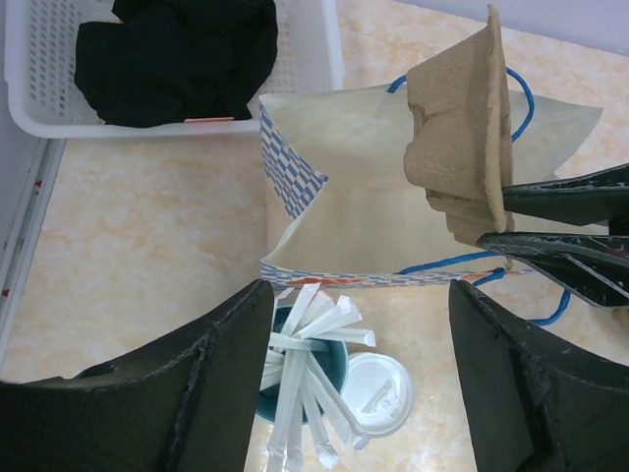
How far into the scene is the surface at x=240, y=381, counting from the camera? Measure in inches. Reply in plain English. The surface at x=240, y=381 has a depth from the camera of 4.4 inches.
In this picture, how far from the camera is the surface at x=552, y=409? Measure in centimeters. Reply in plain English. The z-distance from the camera to the surface at x=552, y=409 is 6.6 centimeters.
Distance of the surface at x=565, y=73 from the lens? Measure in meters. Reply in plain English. The surface at x=565, y=73 is at a depth of 0.661 meters.
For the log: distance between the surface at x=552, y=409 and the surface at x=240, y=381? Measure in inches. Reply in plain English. Taking depth into account, the surface at x=552, y=409 and the surface at x=240, y=381 are 2.9 inches apart.
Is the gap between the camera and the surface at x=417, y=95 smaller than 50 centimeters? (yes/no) Yes.
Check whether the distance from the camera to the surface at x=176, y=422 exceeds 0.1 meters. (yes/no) No.
